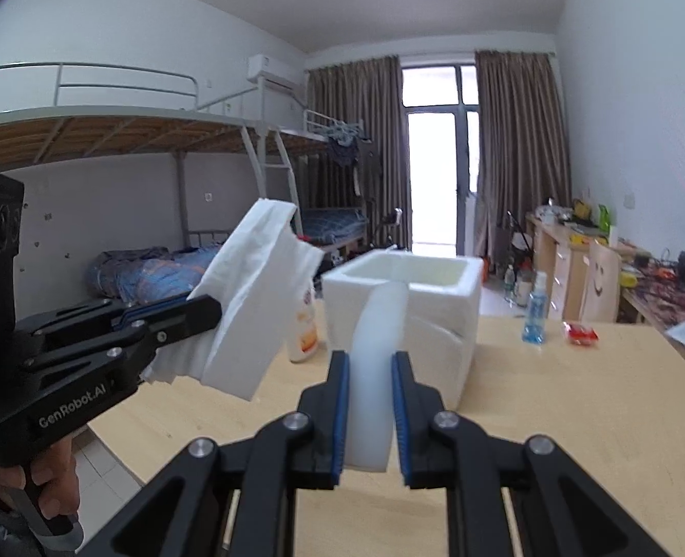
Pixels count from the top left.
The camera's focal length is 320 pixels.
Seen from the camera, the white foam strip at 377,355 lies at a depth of 122 millimeters.
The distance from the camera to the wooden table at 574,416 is 289 millimeters.
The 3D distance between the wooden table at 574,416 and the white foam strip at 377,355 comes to 355 millimeters.
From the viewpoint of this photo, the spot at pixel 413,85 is 3442 millimeters away.
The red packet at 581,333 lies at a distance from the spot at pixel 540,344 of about 83 millimeters.
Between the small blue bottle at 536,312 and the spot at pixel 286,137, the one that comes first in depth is the small blue bottle at 536,312.
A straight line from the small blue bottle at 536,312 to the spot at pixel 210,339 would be 518 millimeters long.
